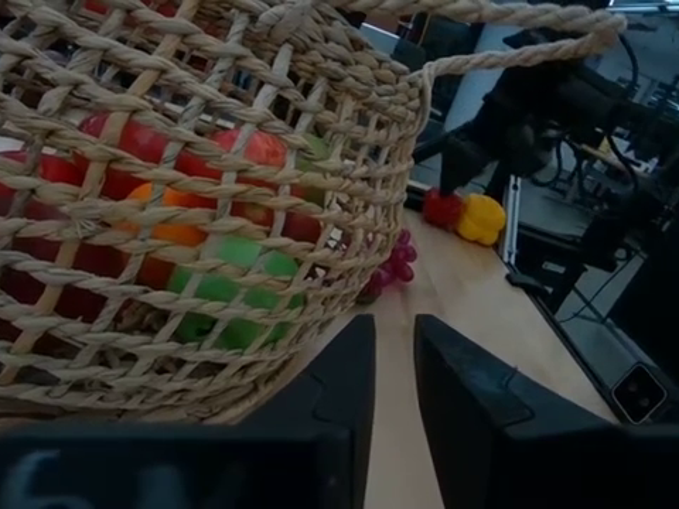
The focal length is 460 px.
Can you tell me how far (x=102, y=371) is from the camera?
0.21 meters

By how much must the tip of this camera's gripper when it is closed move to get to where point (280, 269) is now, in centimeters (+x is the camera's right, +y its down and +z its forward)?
(-4.4, -1.3, 12.2)

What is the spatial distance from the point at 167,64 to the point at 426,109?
18.1cm

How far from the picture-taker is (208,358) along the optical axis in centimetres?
22.6

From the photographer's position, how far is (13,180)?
176mm

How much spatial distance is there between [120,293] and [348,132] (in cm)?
13.2

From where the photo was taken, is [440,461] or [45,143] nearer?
[440,461]

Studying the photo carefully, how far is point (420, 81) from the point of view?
289 millimetres

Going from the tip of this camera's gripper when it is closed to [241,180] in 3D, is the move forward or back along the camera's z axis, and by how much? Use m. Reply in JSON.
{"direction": "forward", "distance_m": 0.098}

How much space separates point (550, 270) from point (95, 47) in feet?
2.70

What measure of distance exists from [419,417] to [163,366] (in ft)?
0.58

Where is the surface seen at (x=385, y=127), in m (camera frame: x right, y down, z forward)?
(0.028, -0.076, 0.274)

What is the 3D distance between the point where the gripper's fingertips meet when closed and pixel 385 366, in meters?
0.26

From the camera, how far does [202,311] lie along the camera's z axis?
21.1 centimetres

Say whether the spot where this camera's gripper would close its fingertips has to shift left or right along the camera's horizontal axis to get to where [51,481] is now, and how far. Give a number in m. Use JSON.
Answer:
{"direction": "left", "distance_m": 0.036}

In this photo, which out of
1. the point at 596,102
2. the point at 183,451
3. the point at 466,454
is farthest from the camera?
the point at 596,102

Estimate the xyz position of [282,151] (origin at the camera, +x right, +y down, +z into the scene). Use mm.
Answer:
(-27, -48, 217)

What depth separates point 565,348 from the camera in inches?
19.10

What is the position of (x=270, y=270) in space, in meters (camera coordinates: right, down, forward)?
(-0.033, 0.008, 0.227)

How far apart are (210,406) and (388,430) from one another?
0.12m

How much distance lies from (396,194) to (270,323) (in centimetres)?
12.2

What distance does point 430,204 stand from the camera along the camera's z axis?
0.72m

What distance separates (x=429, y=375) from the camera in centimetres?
9.0

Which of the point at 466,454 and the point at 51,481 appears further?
the point at 466,454

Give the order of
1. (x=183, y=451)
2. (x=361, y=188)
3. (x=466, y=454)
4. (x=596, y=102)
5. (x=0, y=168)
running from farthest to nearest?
(x=596, y=102) > (x=361, y=188) > (x=0, y=168) > (x=466, y=454) > (x=183, y=451)

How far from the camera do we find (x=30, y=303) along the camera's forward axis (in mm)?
195

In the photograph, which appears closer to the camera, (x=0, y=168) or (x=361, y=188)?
(x=0, y=168)
